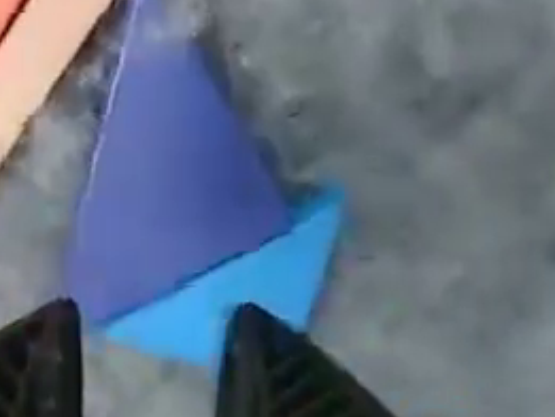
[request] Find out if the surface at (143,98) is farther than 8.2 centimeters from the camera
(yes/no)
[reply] yes
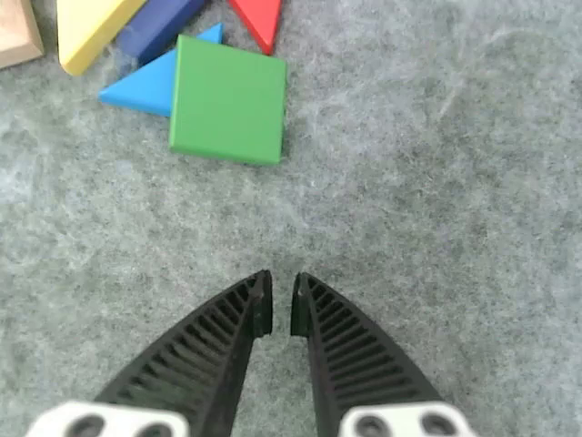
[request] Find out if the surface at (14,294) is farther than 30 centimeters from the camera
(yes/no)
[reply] no
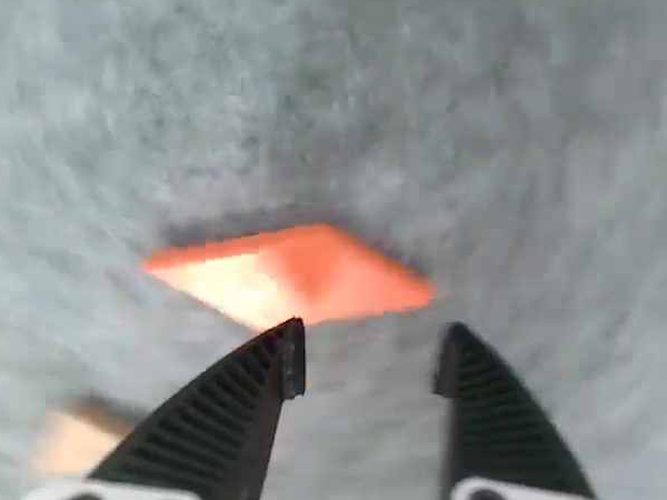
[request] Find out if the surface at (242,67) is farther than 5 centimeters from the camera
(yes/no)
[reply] yes
